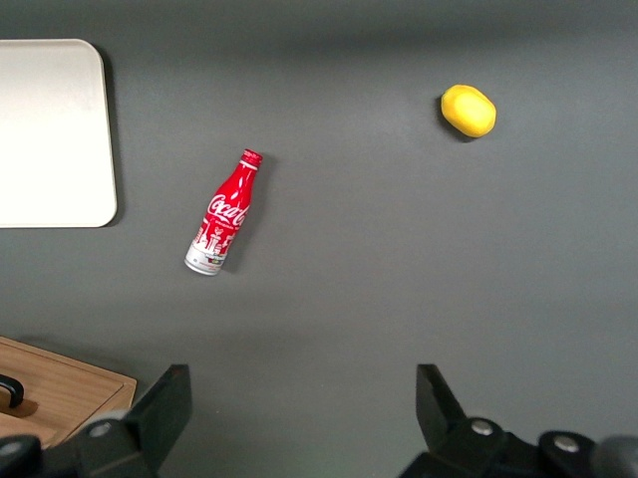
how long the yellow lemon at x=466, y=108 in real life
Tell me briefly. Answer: It's about 0.079 meters long.
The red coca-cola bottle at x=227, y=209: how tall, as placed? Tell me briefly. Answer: I'd say 0.051 meters.
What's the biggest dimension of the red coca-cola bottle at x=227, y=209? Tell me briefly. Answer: 0.193 meters or so.
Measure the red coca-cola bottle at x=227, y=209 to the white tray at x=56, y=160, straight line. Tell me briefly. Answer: Straight line: 0.277 meters.
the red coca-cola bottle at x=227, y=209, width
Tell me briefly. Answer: 0.050 meters or so.
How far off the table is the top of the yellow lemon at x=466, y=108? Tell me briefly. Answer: It reaches 0.039 meters.
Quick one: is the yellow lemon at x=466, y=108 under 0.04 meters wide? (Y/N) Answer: N
